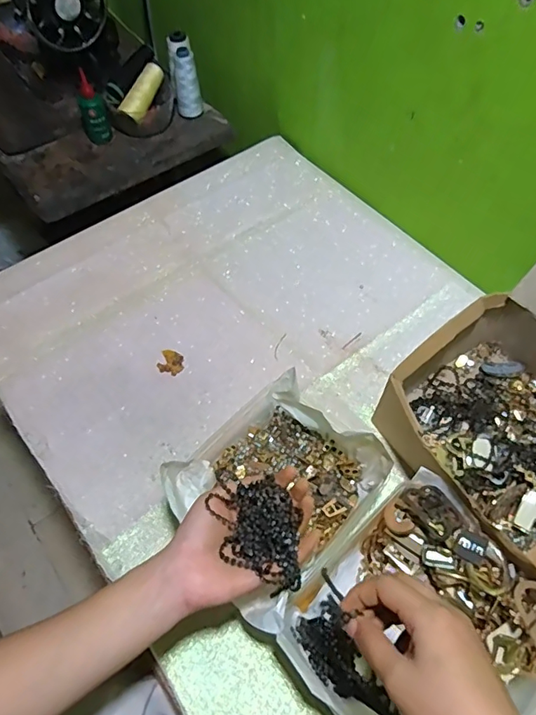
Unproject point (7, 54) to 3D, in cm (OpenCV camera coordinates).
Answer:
(-51.5, -59.9, 97.6)

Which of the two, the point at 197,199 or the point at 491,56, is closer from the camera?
the point at 491,56

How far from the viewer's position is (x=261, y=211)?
777 mm

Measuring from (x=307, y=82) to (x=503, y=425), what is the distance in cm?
57.3

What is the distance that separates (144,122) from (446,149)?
522mm

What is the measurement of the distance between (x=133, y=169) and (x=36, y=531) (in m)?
0.899

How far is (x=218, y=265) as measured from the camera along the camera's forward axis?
725 mm

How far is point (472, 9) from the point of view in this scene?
50.5 centimetres

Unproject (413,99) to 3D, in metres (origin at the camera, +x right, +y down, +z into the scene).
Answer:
(0.183, -0.325, 0.621)

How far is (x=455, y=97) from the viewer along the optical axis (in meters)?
0.572

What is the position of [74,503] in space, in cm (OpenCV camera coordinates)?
(-21.3, 16.1, 54.4)

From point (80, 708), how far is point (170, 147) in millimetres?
817

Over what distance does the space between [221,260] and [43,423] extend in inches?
13.00

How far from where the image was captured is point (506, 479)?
0.524 m

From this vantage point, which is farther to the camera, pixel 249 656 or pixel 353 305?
pixel 353 305

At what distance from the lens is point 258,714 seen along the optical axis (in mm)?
447

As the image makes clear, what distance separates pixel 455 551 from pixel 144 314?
0.475 metres

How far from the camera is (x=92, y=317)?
68.0 cm

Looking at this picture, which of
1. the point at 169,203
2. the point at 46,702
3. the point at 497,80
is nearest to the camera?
the point at 46,702

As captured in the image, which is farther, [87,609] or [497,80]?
[497,80]

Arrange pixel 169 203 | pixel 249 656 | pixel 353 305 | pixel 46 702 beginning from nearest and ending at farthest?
pixel 46 702
pixel 249 656
pixel 353 305
pixel 169 203

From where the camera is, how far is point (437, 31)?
54.2 cm

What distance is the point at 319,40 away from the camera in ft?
2.269
